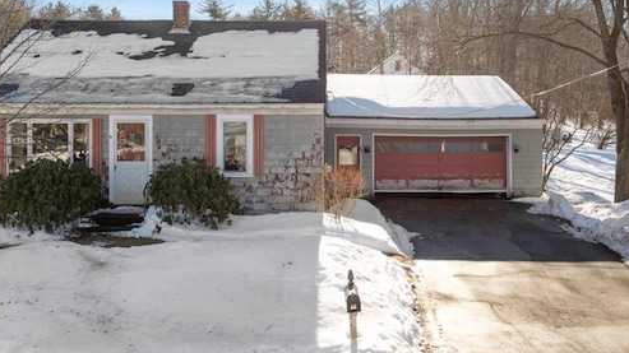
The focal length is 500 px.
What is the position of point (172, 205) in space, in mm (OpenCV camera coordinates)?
(-2790, 576, 9999)

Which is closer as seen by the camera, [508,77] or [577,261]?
[577,261]

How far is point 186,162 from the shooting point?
1068 centimetres

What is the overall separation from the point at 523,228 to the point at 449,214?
2116 millimetres

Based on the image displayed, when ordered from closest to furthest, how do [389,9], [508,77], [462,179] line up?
1. [462,179]
2. [508,77]
3. [389,9]

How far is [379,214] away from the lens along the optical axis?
12205 mm

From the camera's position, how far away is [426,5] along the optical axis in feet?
56.0

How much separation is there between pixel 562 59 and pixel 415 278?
24723mm

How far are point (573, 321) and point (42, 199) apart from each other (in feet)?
29.6

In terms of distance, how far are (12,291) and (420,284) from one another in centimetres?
554

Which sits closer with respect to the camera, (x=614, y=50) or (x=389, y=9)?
(x=614, y=50)

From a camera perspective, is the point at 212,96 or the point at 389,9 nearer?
the point at 212,96

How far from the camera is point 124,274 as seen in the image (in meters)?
7.18

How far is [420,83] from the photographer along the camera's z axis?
19082 millimetres

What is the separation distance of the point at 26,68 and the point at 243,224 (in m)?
6.63

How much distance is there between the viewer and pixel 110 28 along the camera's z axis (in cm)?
1461

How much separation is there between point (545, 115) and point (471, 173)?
1174cm

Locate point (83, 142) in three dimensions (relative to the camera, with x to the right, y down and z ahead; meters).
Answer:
(-5.25, -0.79, 11.58)

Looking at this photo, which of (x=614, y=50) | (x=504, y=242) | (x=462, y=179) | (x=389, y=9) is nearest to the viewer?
(x=504, y=242)

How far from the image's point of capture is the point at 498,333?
5848mm

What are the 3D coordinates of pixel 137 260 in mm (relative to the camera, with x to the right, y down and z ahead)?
(-2756, 1309, 7932)

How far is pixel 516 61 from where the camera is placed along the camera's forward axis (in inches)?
1005

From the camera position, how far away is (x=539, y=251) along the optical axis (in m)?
9.57
